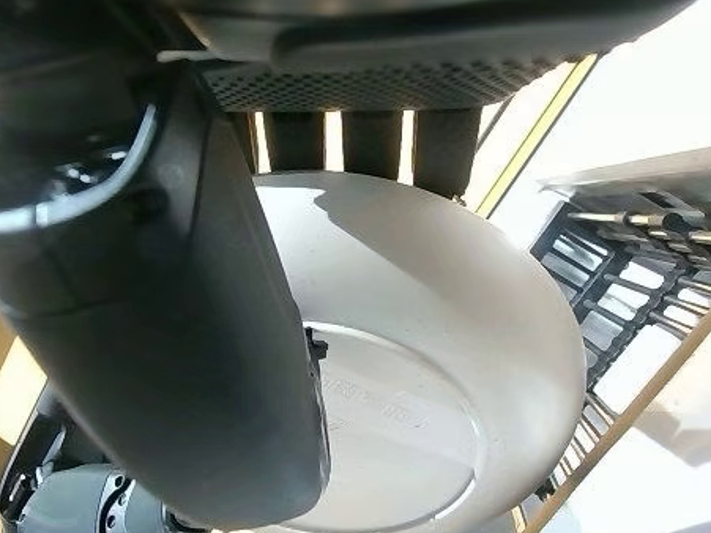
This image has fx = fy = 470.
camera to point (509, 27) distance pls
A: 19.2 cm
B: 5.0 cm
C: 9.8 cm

B

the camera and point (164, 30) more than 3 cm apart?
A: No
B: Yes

B

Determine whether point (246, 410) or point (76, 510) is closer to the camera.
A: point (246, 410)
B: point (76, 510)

A

